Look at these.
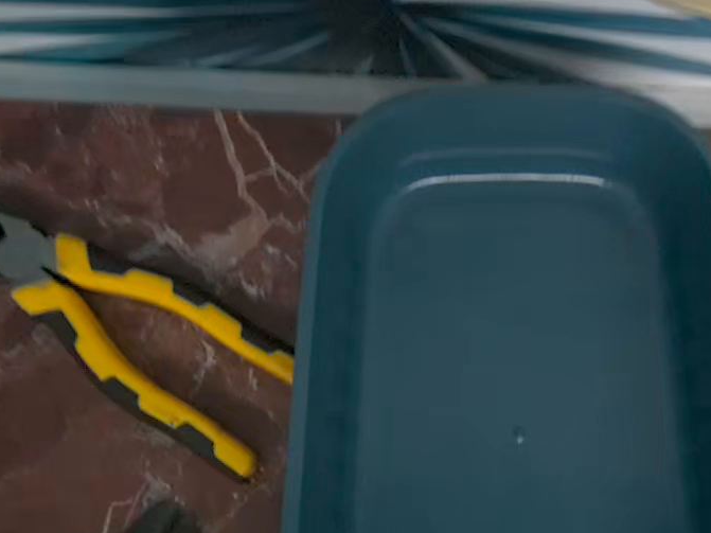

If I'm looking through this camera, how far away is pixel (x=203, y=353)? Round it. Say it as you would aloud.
Thirty-four centimetres
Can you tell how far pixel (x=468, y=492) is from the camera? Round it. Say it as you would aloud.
Thirty-one centimetres
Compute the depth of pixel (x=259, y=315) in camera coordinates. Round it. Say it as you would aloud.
Thirty-four centimetres
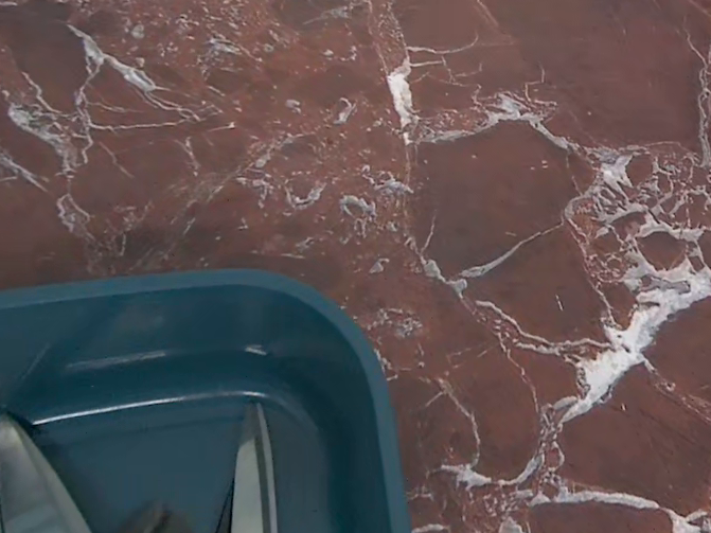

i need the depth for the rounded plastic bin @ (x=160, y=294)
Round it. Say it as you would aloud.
Twenty-five centimetres
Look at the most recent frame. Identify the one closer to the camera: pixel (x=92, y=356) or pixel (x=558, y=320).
Pixel (x=92, y=356)
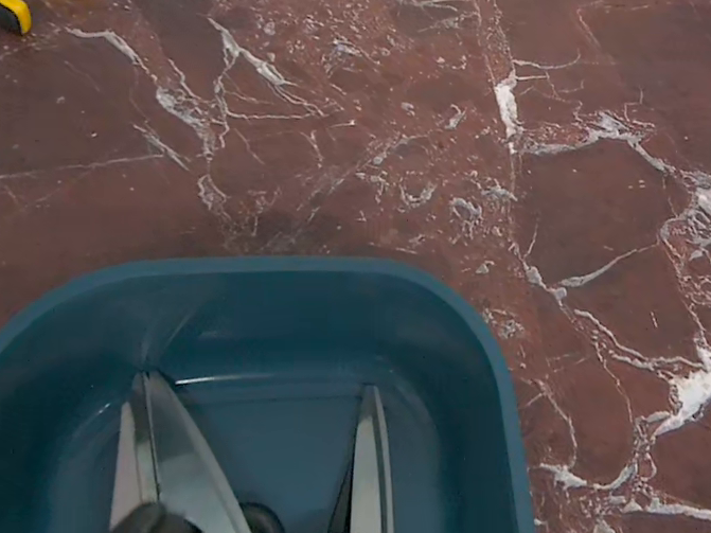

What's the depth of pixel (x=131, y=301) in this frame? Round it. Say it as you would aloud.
Twenty-six centimetres
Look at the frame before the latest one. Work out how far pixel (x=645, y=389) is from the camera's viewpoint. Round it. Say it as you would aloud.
Thirty-one centimetres
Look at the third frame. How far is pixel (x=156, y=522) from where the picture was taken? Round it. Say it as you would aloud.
Ten centimetres
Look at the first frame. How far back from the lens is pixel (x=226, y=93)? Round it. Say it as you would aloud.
Thirty-seven centimetres
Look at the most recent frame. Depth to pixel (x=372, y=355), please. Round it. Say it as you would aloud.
Thirty centimetres
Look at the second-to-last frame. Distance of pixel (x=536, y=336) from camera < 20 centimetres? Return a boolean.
False
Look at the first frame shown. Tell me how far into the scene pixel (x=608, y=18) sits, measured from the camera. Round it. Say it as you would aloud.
Thirty centimetres
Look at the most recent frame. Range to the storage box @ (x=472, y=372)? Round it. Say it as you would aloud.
Twenty-six centimetres
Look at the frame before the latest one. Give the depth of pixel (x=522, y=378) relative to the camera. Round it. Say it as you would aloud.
Thirty-one centimetres
